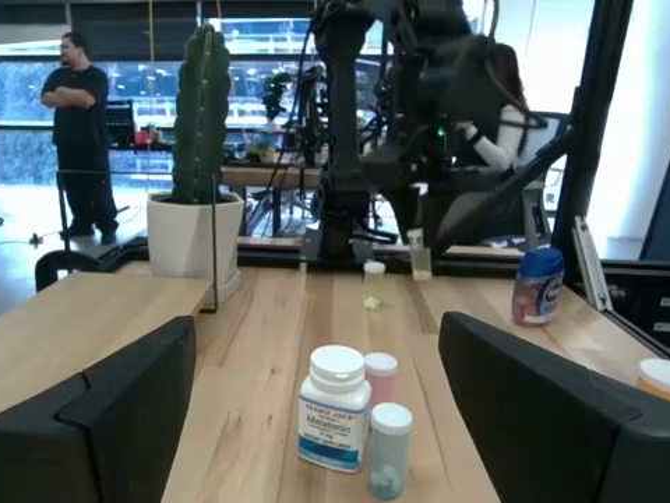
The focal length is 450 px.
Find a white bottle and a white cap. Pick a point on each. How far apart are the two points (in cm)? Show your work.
White bottle: at (335, 389), depth: about 31.2 cm
White cap: at (391, 417), depth: about 29.8 cm
Offset in the image plane: about 3.8 cm
Depth offset = 31.2 - 29.8 = 1.4 cm
Distance = sqrt(offset in the image plane^2 + depth offset^2) = sqrt(3.8^2 + 1.4^2) = 4.0 cm
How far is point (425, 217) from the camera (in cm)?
54.9
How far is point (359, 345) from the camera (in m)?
0.517
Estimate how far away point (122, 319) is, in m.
0.481
